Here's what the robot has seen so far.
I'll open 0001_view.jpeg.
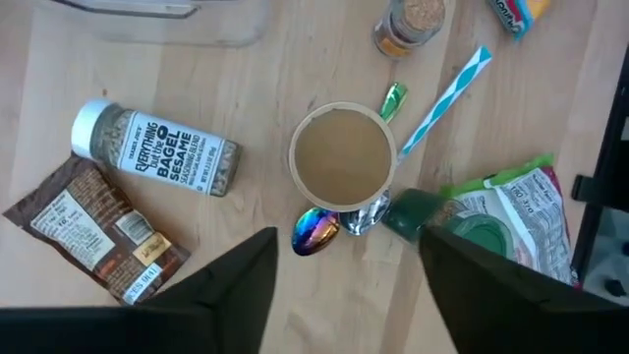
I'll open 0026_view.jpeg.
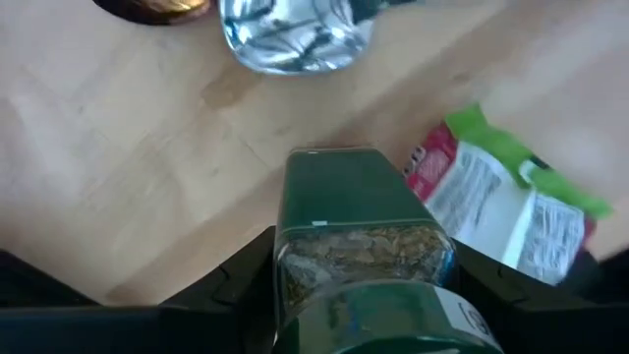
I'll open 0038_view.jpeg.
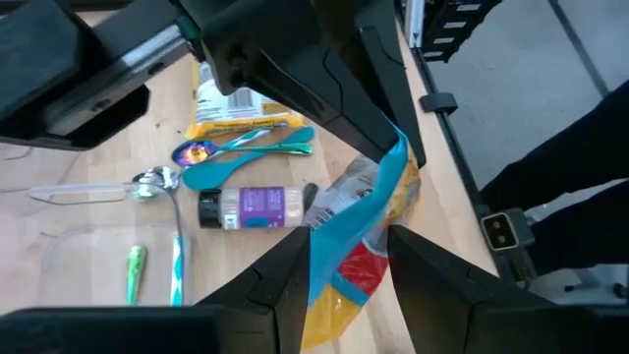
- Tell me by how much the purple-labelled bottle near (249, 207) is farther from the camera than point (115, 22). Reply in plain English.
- I'd say 0.247 m.
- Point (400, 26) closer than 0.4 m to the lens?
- Nope
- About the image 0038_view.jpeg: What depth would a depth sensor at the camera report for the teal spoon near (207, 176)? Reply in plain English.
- Its depth is about 0.381 m.
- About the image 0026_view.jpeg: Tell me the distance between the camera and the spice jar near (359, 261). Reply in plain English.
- It's 0.067 m away.
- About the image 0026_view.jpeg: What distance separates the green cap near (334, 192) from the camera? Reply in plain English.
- The camera is 0.092 m from the green cap near (334, 192).
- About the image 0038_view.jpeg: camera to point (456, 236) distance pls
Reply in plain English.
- It's roughly 0.416 m from the lens.
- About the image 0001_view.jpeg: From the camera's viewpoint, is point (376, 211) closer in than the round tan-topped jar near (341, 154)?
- Nope
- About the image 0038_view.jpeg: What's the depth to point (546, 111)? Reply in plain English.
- 1.648 m or so.
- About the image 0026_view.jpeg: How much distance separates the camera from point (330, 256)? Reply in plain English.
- Approximately 0.068 m.
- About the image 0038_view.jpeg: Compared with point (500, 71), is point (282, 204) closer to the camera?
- Yep
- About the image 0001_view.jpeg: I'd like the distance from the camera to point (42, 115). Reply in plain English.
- Point (42, 115) sits about 0.238 m away.
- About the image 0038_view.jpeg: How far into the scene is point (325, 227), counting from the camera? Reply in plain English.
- It's roughly 0.110 m from the lens.
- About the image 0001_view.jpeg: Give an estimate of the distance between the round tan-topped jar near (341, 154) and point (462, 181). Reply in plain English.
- Roughly 0.177 m.
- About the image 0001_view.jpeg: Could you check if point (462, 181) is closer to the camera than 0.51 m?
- Yep
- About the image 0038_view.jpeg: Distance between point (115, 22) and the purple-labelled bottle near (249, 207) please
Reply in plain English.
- I get 0.259 m.
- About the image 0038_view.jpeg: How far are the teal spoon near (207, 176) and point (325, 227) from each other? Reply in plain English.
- Just about 0.303 m.
